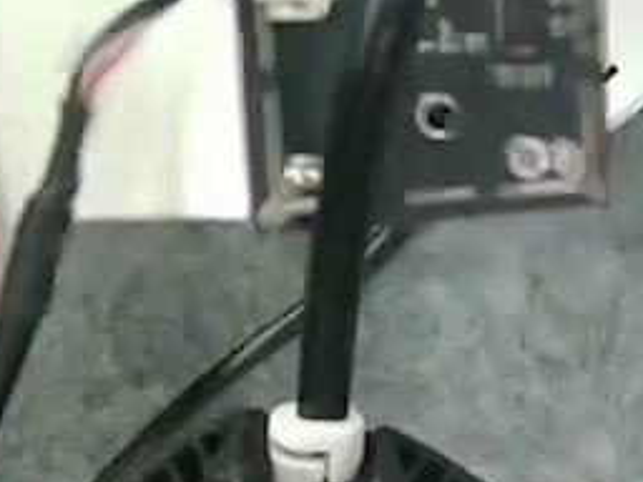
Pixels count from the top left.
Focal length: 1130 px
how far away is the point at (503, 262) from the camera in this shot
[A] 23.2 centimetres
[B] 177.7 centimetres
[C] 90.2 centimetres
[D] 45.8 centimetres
[A] 23.2 centimetres
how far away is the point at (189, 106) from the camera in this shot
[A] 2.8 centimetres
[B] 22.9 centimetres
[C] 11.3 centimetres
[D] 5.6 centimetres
[C] 11.3 centimetres
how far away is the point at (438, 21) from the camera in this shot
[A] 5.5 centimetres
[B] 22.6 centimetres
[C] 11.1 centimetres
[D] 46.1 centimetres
[C] 11.1 centimetres
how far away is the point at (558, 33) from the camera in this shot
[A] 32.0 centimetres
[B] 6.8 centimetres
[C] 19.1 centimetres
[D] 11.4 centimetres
[D] 11.4 centimetres
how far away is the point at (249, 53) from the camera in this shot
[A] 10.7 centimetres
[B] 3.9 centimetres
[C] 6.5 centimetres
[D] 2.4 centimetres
[A] 10.7 centimetres
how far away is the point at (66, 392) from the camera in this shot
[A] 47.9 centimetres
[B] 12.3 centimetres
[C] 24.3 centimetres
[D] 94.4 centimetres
[C] 24.3 centimetres
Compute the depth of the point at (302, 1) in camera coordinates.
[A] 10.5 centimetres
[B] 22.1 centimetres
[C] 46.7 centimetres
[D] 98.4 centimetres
[A] 10.5 centimetres
